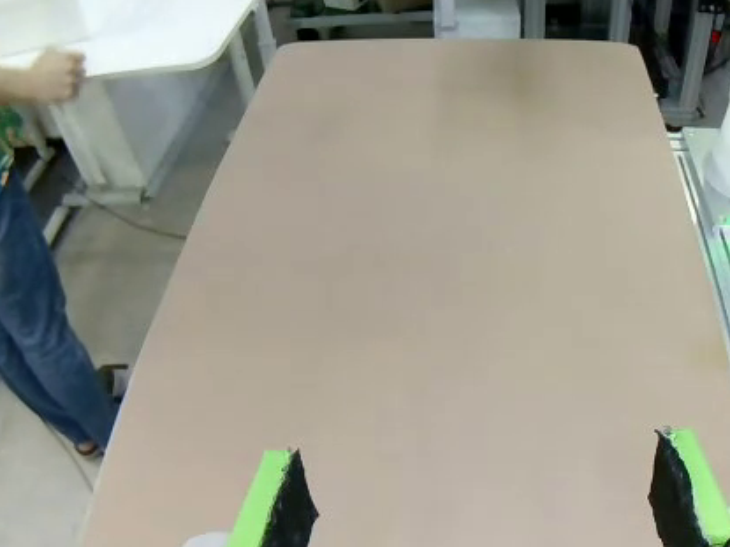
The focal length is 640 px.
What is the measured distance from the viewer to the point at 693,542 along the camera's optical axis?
0.093 metres

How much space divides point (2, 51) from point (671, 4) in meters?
2.164

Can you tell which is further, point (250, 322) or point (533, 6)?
point (533, 6)

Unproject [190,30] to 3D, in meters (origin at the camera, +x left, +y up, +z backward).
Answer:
(0.357, 0.481, -1.185)

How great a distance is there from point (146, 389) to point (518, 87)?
25.54 inches

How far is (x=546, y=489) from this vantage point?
19.68 inches

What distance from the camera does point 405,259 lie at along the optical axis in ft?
2.275

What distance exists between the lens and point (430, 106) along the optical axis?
2.882ft

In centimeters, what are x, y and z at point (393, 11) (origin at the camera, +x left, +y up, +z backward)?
(-8.4, 91.0, -208.8)

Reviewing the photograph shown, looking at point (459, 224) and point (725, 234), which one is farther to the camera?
point (725, 234)

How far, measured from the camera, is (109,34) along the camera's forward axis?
4.107ft

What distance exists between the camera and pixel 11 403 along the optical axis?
1788mm

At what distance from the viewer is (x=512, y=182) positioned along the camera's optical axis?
752 mm

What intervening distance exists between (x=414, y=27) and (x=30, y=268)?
1.577 m

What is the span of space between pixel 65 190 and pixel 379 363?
2225mm

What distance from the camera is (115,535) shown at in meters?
0.523

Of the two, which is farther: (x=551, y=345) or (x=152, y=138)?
(x=152, y=138)

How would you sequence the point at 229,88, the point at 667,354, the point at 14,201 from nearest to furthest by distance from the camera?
the point at 667,354 < the point at 14,201 < the point at 229,88

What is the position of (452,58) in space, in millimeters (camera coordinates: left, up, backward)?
(-134, 338, -958)

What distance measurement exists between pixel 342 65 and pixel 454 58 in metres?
0.179

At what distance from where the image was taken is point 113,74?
113.8cm

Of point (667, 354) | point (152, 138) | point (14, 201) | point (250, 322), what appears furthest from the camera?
point (152, 138)

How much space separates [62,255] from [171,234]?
456 mm
